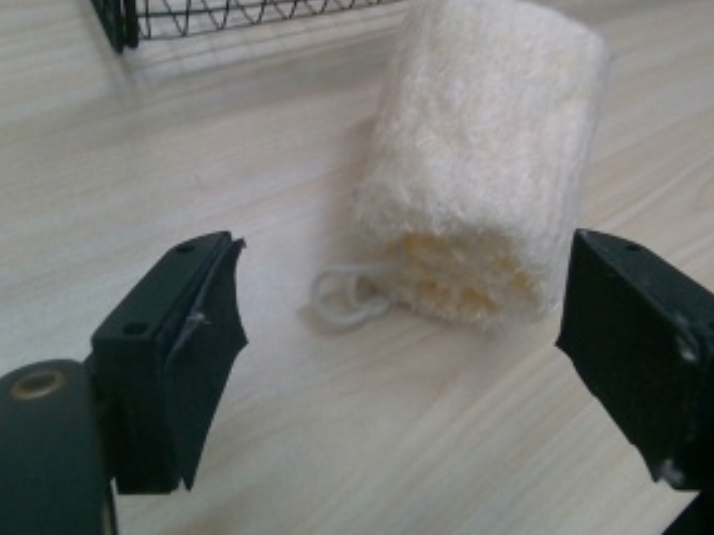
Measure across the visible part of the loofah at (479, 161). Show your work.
Actual span ≈ 9.1 cm
Endpoints: (428, 316), (532, 4)
Apparent span = √((532 - 428)² + (316 - 4)²) = 329 px
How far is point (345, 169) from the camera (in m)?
0.187
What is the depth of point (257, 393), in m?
0.147
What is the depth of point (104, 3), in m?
0.176
